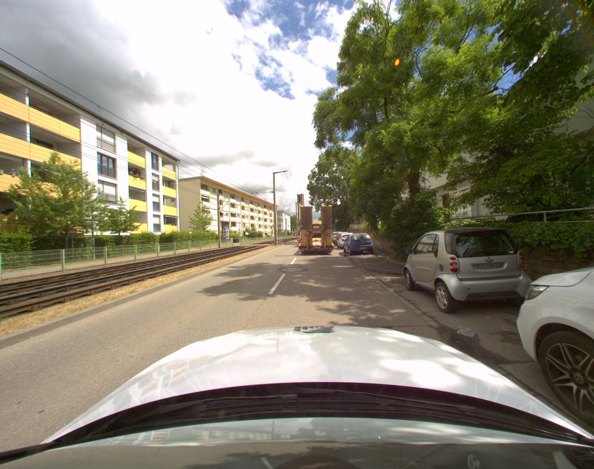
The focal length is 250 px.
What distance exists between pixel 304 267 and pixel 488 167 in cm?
759

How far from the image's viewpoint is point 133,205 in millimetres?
30242

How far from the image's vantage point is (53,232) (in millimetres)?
19020

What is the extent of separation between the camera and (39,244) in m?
18.3

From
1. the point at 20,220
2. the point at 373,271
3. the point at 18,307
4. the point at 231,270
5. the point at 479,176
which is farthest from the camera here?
the point at 20,220

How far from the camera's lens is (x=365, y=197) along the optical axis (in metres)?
9.58

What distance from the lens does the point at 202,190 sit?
186 feet

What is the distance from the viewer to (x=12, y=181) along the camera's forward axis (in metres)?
18.6

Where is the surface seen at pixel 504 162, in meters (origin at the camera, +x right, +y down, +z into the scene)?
(5.24, -1.80, 5.91)

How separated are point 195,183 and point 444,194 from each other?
165 feet

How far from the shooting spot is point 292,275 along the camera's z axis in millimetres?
9041

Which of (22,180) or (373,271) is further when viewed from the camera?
(22,180)

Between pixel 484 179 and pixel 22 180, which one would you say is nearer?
pixel 484 179

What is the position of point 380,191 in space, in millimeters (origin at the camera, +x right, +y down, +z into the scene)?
(3058, -1524, 8796)

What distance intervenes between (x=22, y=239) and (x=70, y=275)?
790 cm

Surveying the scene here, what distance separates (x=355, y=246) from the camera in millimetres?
16215

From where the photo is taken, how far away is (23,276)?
1157 cm

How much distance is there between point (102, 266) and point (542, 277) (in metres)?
19.2

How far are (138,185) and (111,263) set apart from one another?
18291 millimetres

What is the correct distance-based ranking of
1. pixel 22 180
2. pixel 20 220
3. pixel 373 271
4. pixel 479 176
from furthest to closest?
pixel 20 220
pixel 22 180
pixel 373 271
pixel 479 176

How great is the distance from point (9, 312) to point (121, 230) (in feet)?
65.7

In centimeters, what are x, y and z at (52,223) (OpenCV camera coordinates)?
(-1681, -76, 1813)
